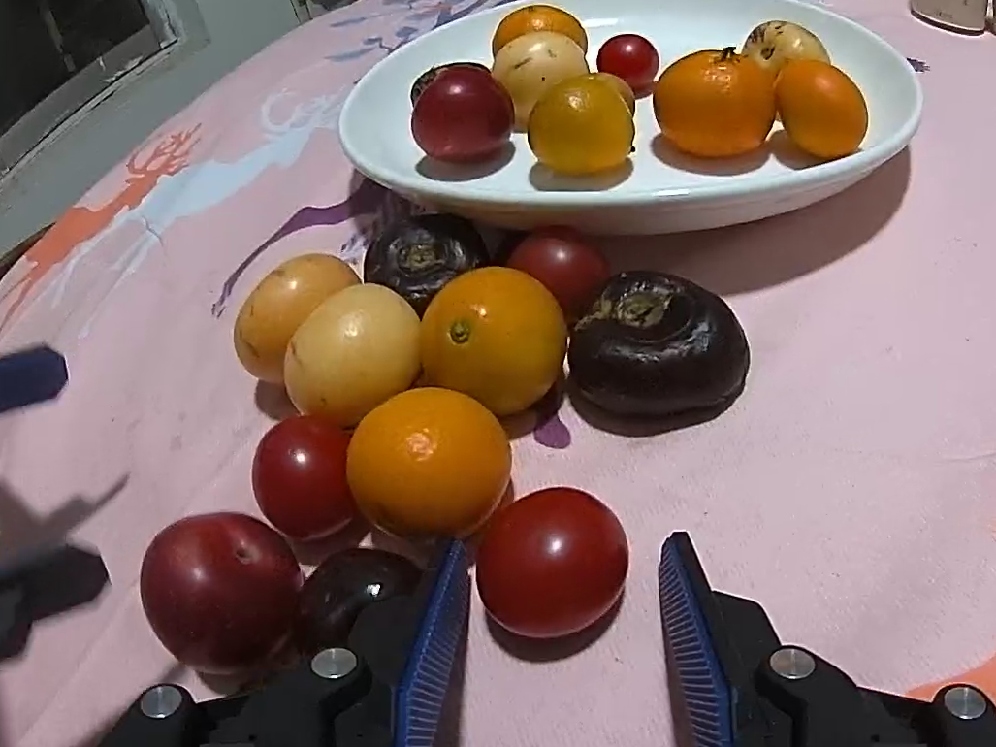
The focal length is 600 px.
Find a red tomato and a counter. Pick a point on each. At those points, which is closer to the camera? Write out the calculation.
Red tomato: at (552, 562), depth ≈ 10.9 cm
Counter: at (900, 419), depth ≈ 13.7 cm
Comparison: 10.9 < 13.7
Closer to the camera: red tomato
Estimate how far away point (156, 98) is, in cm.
100.7
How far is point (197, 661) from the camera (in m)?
0.105
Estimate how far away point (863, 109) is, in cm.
18.2
